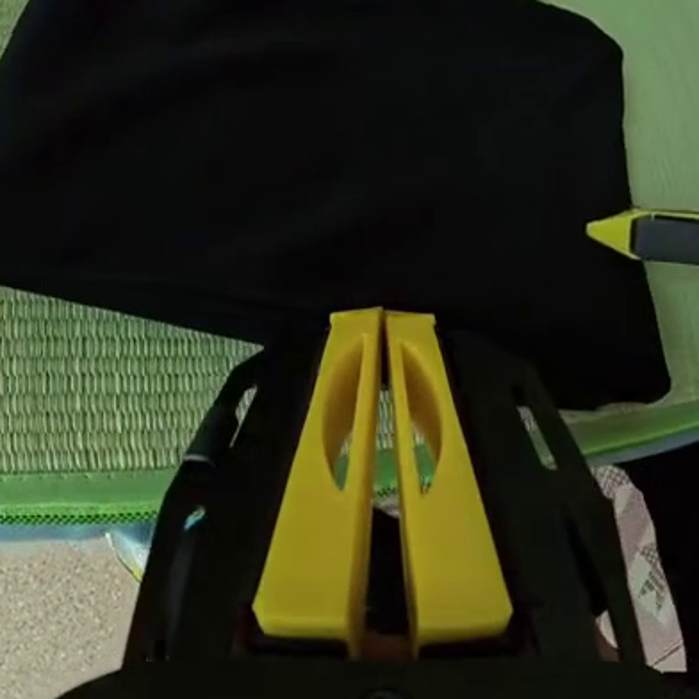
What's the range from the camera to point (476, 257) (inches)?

Approx. 12 in.

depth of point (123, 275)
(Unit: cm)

Approx. 23 cm.

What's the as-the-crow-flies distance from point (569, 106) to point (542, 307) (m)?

Approx. 0.20 m.

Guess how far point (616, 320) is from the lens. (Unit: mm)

Approx. 357 mm.

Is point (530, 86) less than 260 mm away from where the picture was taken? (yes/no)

No.

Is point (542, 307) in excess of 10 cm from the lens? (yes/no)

Yes.

